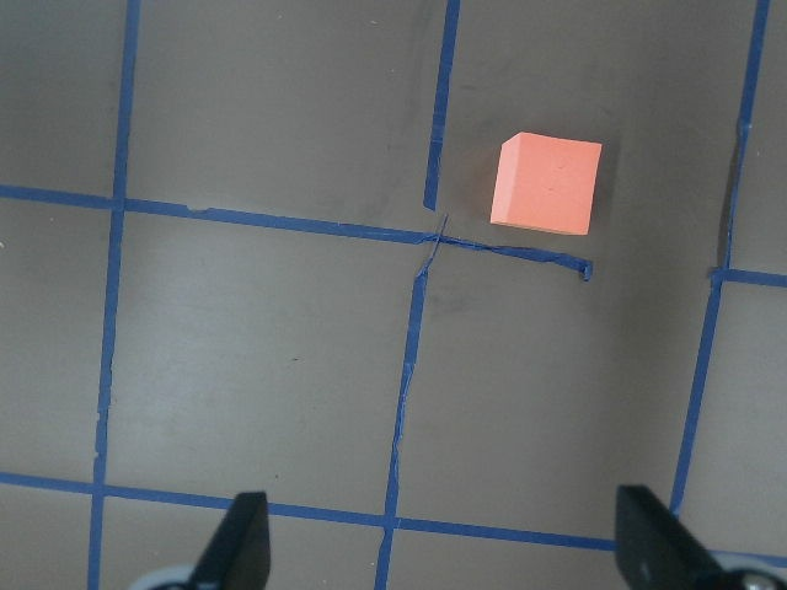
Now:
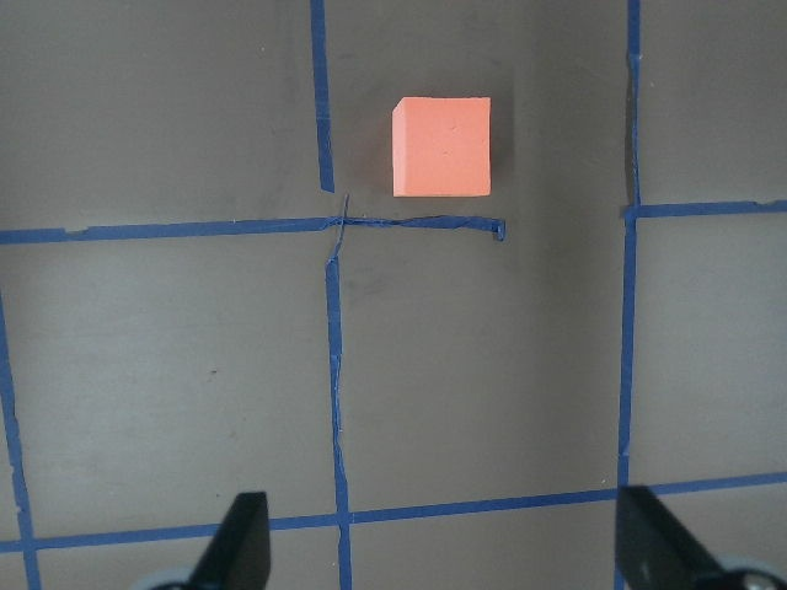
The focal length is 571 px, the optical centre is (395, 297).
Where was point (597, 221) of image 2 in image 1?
[683, 277]
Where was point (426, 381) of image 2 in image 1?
[490, 404]
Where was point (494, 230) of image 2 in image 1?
[581, 270]
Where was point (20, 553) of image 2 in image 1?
[89, 496]
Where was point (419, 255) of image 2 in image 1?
[505, 282]
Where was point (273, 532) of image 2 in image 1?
[321, 522]
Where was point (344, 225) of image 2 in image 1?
[439, 242]
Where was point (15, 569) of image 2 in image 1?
[82, 510]
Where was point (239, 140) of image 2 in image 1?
[356, 150]
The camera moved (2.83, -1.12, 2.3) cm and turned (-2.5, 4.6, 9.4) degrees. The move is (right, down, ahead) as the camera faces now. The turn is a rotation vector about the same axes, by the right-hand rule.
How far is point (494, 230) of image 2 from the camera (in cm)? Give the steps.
In image 1: (581, 270)
Lens distortion: small
Corrected for the turn = (581, 270) rotated by (2.5, -4.6, -9.4) degrees = (524, 220)
Disparity in x = 524 - 494 = 30 px
Pixels from centre = 524 - 395 = 129 px
Depth = (focal length * move right - pixels from centre * move ahead) / disparity = (571 * 2.83 - 129 * 2.3) / 30 = (1615.93 - 296.7) / 30 = 1319.23 / 30 = 44.0 cm
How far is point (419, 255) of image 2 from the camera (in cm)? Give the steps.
In image 1: (505, 282)
Lens distortion: small
Corrected for the turn = (505, 282) rotated by (2.5, -4.6, -9.4) degrees = (453, 244)
Disparity in x = 453 - 419 = 34 px
Pixels from centre = 453 - 395 = 58 px
Depth = (focal length * move right - pixels from centre * move ahead) / disparity = (571 * 2.83 - 58 * 2.3) / 34 = (1615.93 - 133.4) / 34 = 1482.53 / 34 = 43.6 cm
